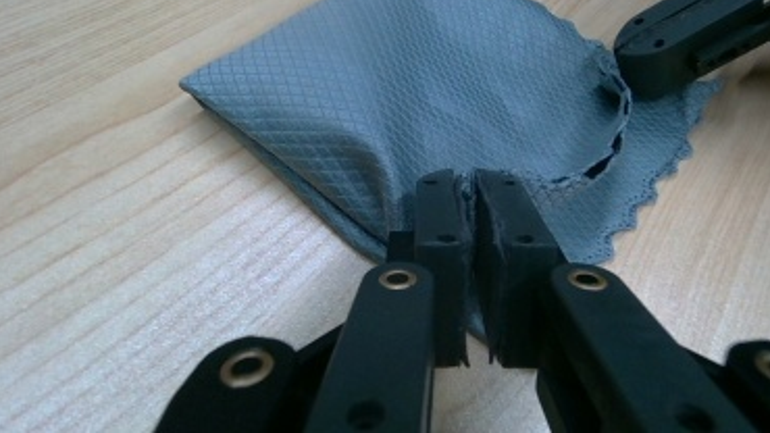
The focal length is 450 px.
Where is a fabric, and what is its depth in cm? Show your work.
Pixel: (425, 75)
Edges: (275, 29), (634, 219)
Span in pixels = √((634 − 275)² + (219 − 29)²) = 406 px
Physical span ≈ 11.5 cm
Distance = focal length × physical span / span in pixels = 450 × 11.5 / 406 = 12.7 cm
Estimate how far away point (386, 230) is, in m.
0.101
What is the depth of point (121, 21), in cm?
14.8
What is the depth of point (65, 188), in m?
0.113
